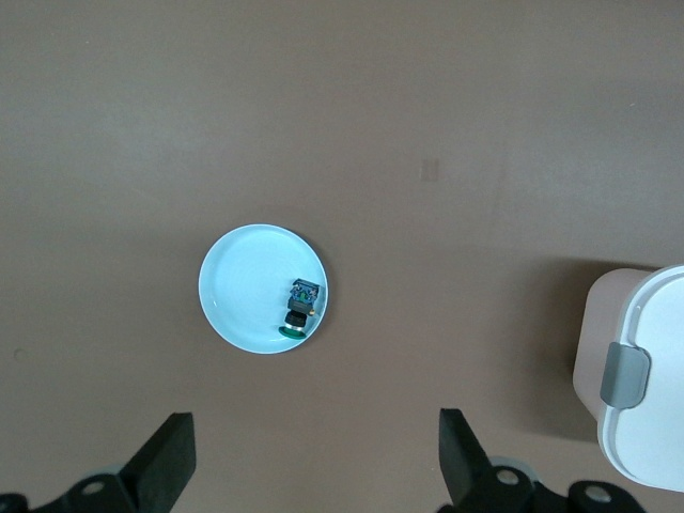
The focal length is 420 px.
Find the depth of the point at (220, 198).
about 58.5cm
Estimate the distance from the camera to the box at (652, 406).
about 42.9cm
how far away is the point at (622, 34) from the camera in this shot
about 50.5cm
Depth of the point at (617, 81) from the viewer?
about 51.3cm
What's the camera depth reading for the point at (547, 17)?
about 51.1cm
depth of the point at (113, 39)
about 56.8cm
